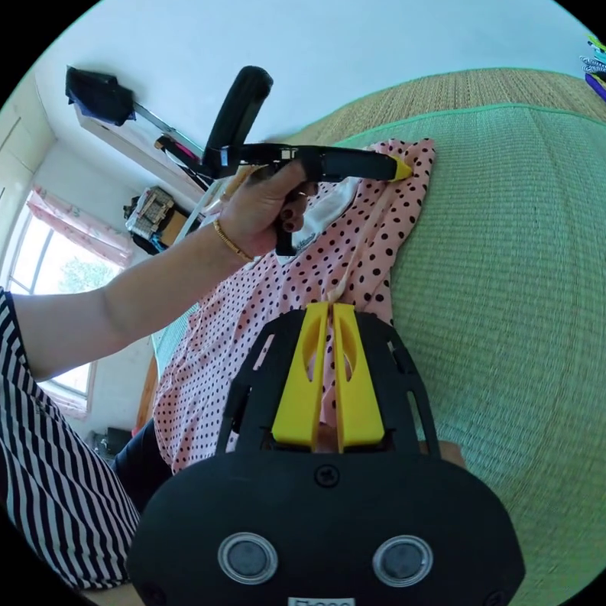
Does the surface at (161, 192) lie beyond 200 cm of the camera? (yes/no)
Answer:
Yes
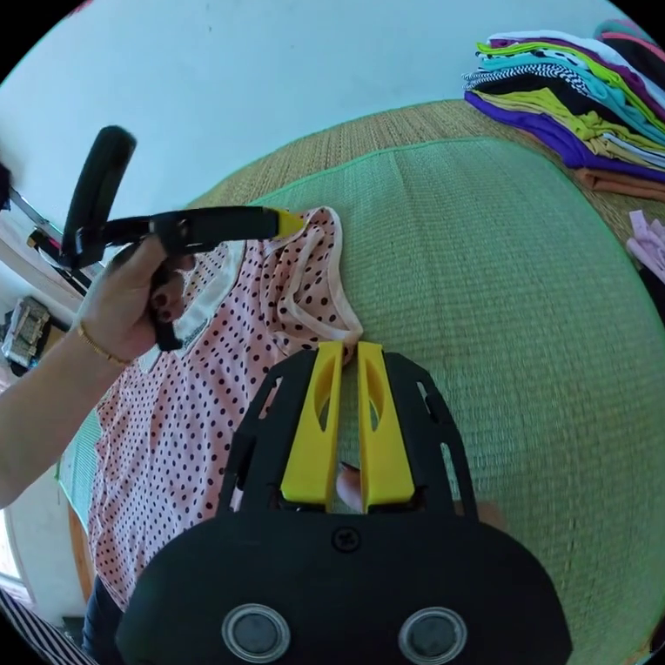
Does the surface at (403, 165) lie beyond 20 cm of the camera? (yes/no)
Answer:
Yes
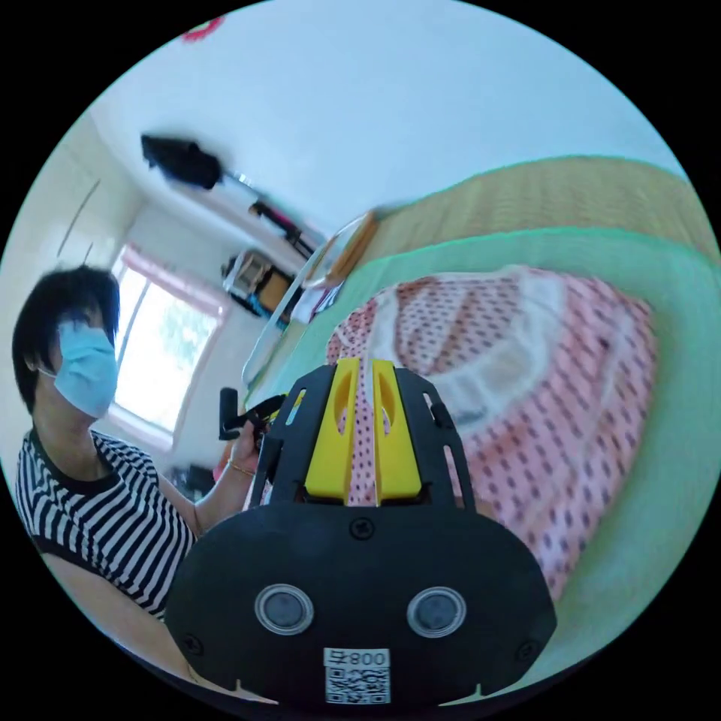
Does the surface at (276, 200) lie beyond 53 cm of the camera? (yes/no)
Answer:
Yes
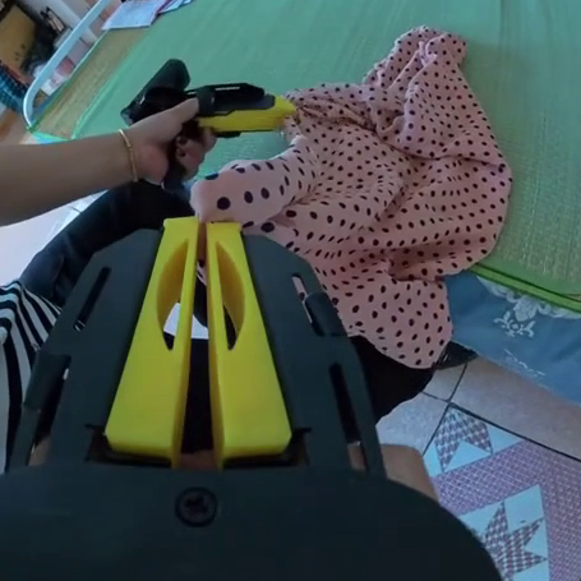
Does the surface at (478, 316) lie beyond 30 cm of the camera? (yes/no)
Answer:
Yes
